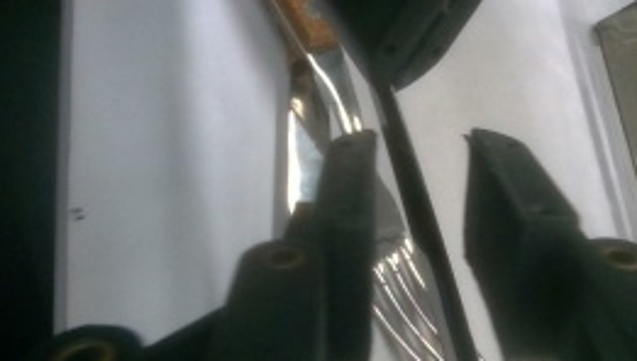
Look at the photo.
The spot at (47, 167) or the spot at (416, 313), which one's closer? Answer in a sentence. The spot at (416, 313) and the spot at (47, 167) differ in depth, and the closer of them is the spot at (47, 167).
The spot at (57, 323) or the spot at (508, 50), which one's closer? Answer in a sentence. The spot at (508, 50) and the spot at (57, 323) differ in depth, and the closer of them is the spot at (57, 323).
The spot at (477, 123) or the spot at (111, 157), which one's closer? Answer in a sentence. The spot at (111, 157) and the spot at (477, 123) differ in depth, and the closer of them is the spot at (111, 157).
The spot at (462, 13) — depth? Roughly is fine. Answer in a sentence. The spot at (462, 13) has a depth from the camera of 9 centimetres.
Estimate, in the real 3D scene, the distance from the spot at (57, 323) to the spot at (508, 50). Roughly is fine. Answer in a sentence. Taking depth into account, the spot at (57, 323) and the spot at (508, 50) are 20 centimetres apart.
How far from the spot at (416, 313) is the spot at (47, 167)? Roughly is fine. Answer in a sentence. Between the spot at (47, 167) and the spot at (416, 313), the distance is 11 centimetres.
